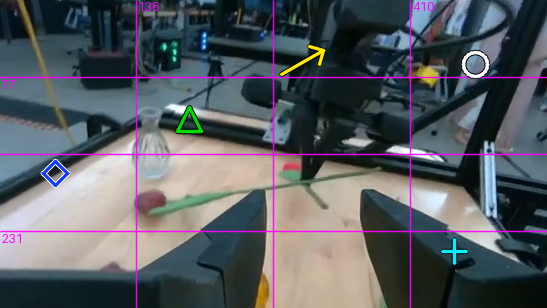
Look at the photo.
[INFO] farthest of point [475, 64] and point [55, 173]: point [475, 64]
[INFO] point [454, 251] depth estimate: 6.2 cm
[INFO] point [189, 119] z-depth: 76.7 cm
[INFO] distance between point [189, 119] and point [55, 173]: 31.3 cm
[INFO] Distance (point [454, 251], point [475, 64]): 413.5 cm
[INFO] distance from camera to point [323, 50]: 33.3 cm
